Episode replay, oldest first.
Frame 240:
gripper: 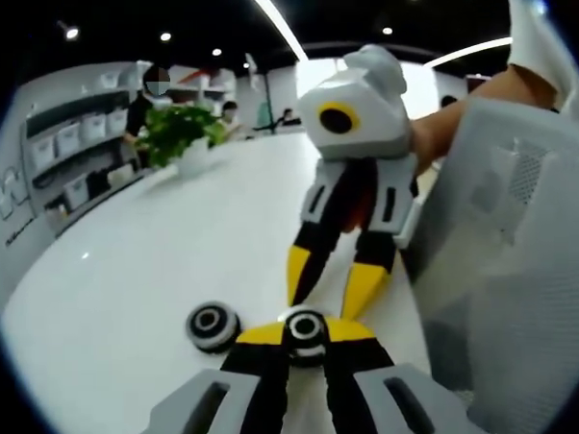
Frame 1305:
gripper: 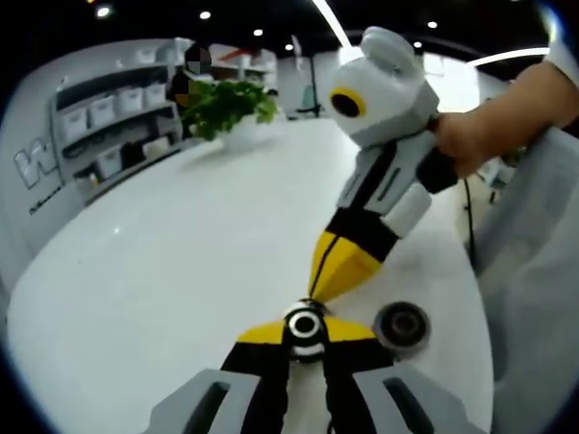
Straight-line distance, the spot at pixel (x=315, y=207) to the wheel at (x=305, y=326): 0.185 m.
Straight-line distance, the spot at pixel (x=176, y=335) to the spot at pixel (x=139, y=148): 2.345 m.
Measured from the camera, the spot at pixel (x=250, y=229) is 0.256 m away.
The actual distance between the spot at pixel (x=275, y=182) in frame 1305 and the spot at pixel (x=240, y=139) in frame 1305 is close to 0.393 m.
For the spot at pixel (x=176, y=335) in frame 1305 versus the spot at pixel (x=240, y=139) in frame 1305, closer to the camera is the spot at pixel (x=176, y=335) in frame 1305.
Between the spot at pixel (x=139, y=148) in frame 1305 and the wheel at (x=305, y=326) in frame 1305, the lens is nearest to the wheel at (x=305, y=326) in frame 1305.
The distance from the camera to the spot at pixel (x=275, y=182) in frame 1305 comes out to 0.387 m.
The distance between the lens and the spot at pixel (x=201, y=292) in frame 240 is 0.180 m.
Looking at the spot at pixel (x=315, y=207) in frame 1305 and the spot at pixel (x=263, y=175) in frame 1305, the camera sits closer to the spot at pixel (x=315, y=207) in frame 1305.
